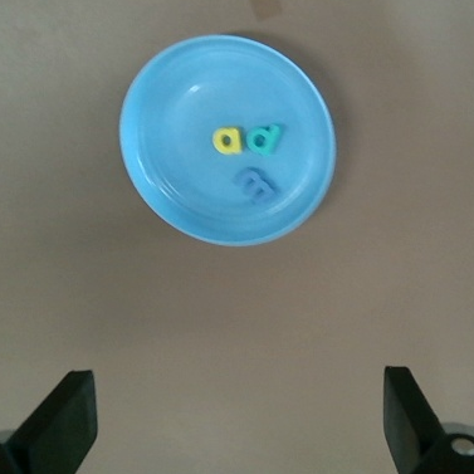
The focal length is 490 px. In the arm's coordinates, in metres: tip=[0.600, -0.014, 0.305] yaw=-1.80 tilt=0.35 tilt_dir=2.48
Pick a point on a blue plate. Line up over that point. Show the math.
Blue plate: pixel (211, 83)
Where the gripper would land: (310, 129)
Gap right in the image ≈ -0.090 m
Gap up in the image ≈ 0.041 m
Image right, in the arm's axes = (cos(yaw), sin(yaw)) = (cos(-1.80), sin(-1.80)) = (-0.227, -0.974)
Image up, in the arm's axes = (-sin(yaw), cos(yaw)) = (0.974, -0.227)
Move = gap right × image right + gap up × image up = -0.090 × (-0.227, -0.974) + 0.041 × (0.974, -0.227) = (0.060, 0.078) m
New position = tip + move = (0.600, -0.014) + (0.060, 0.078) = (0.660, 0.064) m
Length of the move = √(0.060² + 0.078²) = 0.098 m
Lined up before moving (within 0.02 m)? 0.098 ≥ 0.02, so no
